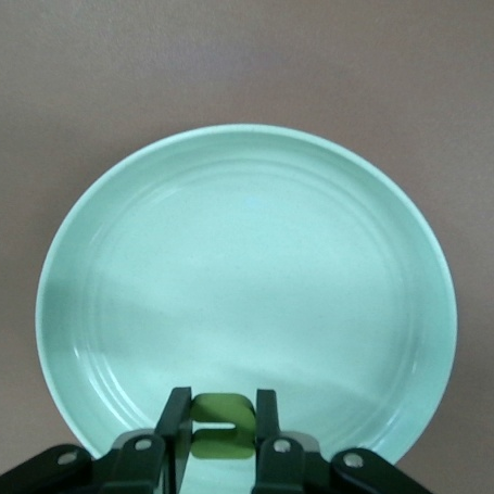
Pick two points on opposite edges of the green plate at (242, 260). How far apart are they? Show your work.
True size ≈ 18.9 cm
Edge pixels: (40, 287), (453, 295)
Apparent size = √((453 - 40)² + (295 - 287)²) = 413 px
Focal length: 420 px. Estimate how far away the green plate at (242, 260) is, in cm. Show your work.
Depth = focal length · true size / apparent size = 420 · 18.9 / 413 = 19.2 cm
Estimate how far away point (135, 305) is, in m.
0.216
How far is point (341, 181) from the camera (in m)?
0.192
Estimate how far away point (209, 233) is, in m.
0.207
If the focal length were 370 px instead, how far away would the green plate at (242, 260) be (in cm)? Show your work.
Depth = focal length · true size / apparent size = 370 · 18.9 / 413 = 16.9 cm
